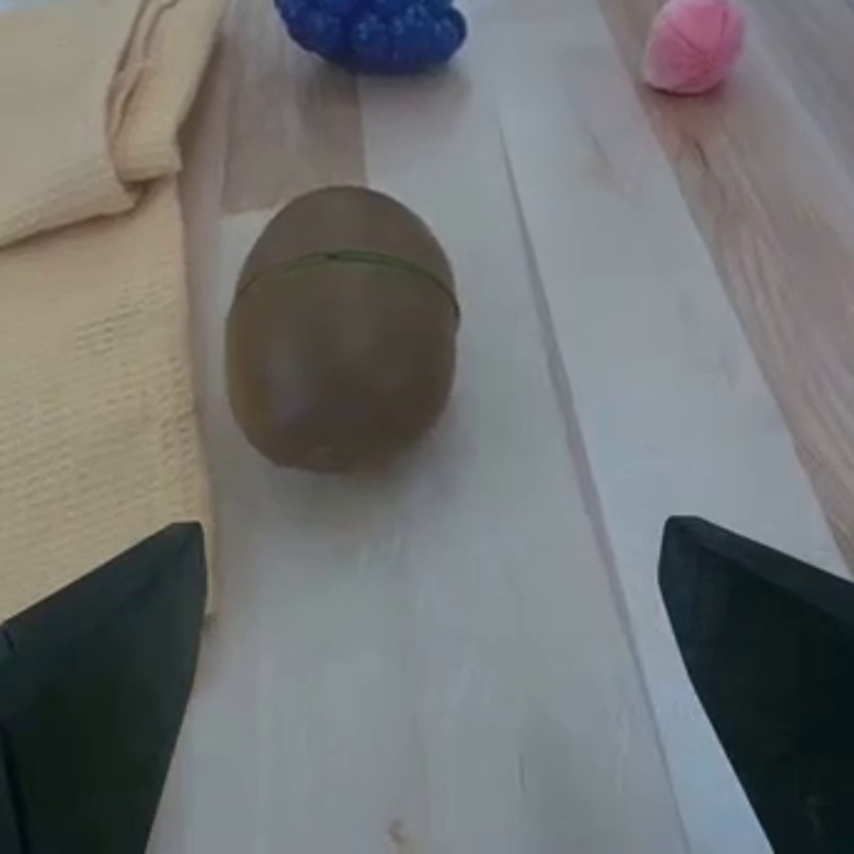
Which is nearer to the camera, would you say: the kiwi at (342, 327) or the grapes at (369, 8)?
the kiwi

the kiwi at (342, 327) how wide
4.9 centimeters

